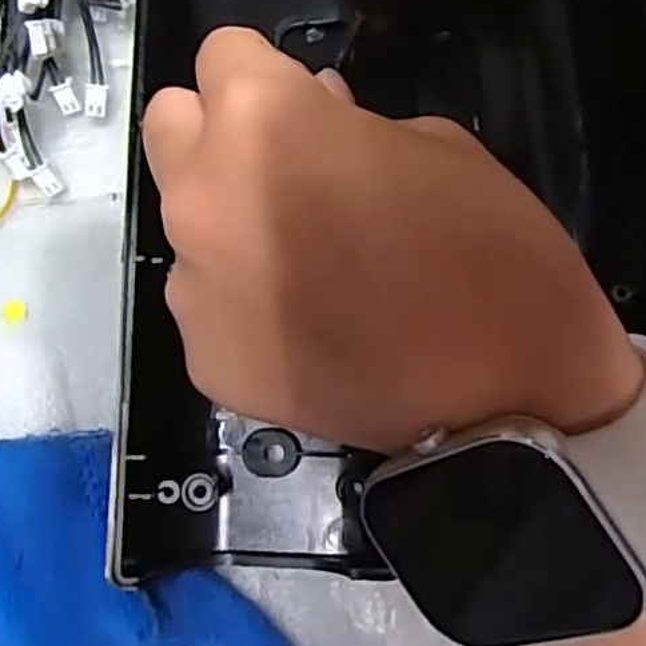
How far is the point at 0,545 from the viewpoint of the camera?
0.655ft

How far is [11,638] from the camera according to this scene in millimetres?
196

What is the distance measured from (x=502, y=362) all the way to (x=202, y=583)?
0.336 feet

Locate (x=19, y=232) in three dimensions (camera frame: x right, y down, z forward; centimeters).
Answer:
(-9.3, -2.8, 22.3)

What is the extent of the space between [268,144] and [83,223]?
0.10 metres

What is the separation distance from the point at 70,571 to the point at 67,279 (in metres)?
0.08

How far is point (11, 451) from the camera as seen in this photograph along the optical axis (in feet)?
0.67

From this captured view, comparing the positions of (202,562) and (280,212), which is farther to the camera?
(202,562)

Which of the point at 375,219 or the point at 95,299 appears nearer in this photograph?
the point at 375,219

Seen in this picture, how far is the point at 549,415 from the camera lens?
0.458 feet

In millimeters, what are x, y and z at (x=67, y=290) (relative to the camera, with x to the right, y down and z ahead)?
(-76, -10, 218)

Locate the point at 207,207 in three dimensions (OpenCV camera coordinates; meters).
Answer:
(-0.023, -0.023, 0.145)

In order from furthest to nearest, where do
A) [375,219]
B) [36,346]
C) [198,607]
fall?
1. [36,346]
2. [198,607]
3. [375,219]

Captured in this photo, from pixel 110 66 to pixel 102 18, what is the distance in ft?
0.05

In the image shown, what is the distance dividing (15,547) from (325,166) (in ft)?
0.44

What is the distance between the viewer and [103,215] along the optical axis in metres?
0.22

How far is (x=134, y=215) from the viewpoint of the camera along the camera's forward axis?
18.3cm

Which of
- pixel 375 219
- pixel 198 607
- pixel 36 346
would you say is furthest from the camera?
pixel 36 346

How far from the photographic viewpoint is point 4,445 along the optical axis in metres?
0.20

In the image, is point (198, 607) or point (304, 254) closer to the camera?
point (304, 254)

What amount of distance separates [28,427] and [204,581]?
6.4 centimetres

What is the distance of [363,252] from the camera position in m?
0.14

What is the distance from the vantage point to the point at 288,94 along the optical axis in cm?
14.0
